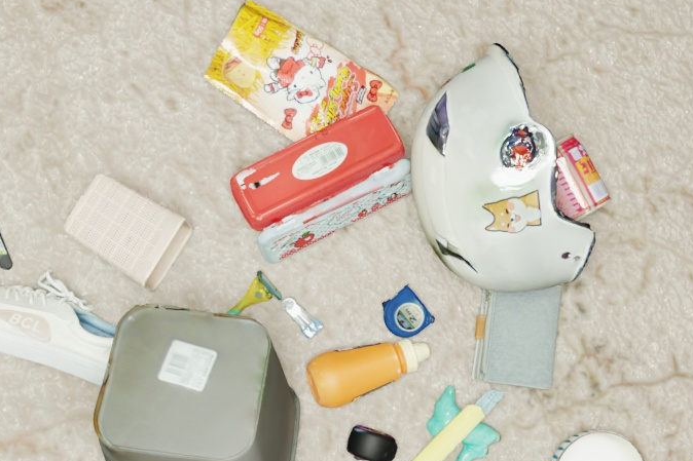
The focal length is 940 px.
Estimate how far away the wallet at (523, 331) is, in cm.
115.1
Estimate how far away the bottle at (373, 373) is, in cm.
112.3
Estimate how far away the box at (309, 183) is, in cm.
110.2
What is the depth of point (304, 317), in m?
1.118
